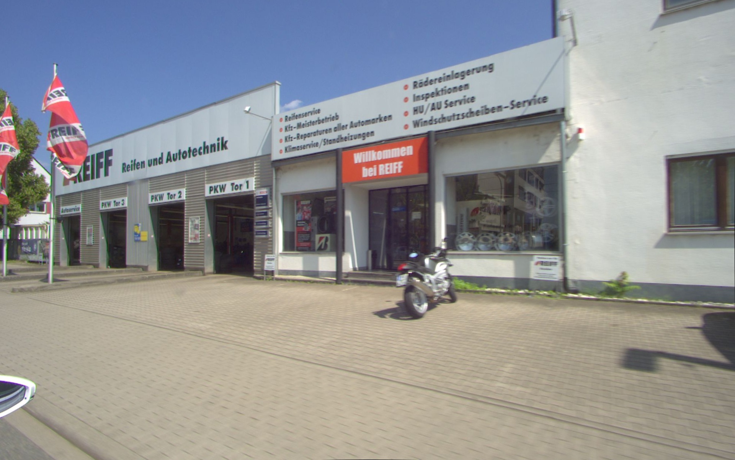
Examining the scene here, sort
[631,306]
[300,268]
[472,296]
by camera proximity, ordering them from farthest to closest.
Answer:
[300,268], [472,296], [631,306]

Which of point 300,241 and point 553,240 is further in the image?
point 300,241

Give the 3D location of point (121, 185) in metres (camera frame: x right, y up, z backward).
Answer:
(-12.73, 2.55, -19.44)

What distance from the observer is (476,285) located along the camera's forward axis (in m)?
9.15

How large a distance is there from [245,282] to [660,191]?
35.5 feet

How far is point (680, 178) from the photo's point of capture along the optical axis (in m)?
7.60

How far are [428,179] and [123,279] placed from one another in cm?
1085

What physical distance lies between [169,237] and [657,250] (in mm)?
26893

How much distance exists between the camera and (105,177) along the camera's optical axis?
20448mm

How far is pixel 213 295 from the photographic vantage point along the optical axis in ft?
31.1

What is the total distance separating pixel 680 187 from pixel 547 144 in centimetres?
265

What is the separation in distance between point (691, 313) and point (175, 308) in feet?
31.6

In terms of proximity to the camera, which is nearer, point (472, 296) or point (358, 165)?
point (472, 296)

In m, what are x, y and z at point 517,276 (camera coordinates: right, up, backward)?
(3.54, -0.90, -8.89)

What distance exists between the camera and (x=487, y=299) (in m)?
8.03

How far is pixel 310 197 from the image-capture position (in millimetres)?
14606

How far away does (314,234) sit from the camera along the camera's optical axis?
13785 mm

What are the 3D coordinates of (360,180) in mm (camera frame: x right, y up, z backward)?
(-219, 1574, -10940)

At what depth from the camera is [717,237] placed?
6982 millimetres

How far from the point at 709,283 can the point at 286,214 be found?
453 inches

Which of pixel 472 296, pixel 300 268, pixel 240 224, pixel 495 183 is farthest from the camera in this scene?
pixel 240 224

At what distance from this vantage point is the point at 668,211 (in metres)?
7.40

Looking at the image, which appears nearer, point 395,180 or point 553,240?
point 553,240
